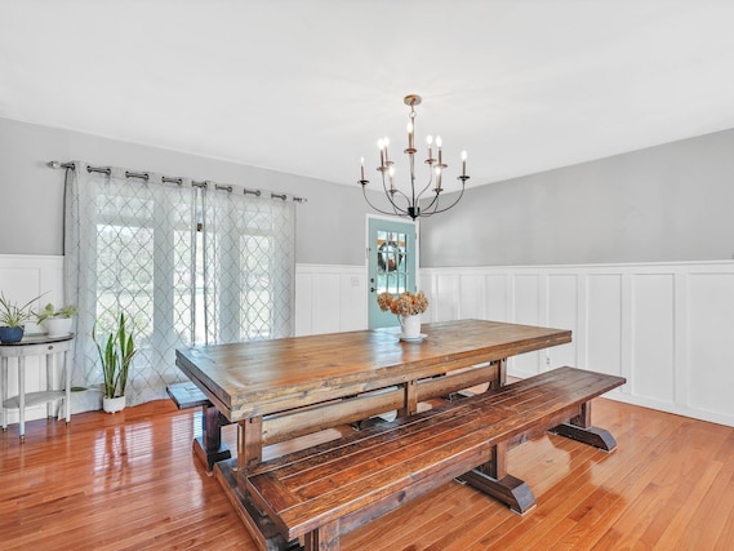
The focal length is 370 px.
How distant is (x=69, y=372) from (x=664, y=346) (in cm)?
499

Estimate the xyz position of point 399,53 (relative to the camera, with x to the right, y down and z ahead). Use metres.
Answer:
(0.18, -1.20, 1.99)

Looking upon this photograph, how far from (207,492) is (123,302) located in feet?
6.62

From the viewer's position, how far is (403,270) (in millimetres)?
5482

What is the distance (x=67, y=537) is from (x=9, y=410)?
191 cm

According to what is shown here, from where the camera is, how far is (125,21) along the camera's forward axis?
1.83 m

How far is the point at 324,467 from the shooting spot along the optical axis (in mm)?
1484

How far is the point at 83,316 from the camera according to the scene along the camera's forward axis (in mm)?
3159

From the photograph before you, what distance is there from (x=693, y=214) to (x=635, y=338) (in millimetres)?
1185

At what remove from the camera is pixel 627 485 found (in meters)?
2.05

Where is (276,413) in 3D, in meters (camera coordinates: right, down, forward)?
(-0.49, 0.76, 2.05)

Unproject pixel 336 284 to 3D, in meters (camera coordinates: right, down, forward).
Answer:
(-0.38, 0.12, 4.72)

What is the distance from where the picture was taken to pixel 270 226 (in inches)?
161

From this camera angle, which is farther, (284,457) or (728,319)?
(728,319)

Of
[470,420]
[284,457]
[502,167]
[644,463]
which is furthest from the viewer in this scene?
[502,167]

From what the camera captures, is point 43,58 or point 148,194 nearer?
point 43,58

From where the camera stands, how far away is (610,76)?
7.17ft

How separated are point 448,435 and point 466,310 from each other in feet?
10.7

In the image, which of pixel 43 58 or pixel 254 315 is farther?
pixel 254 315

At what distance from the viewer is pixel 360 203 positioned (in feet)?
16.3

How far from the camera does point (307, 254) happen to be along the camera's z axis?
4495 millimetres

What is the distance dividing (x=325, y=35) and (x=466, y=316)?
150 inches

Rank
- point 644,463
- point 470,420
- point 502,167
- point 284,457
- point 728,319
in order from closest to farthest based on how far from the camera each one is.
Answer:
point 284,457, point 470,420, point 644,463, point 728,319, point 502,167
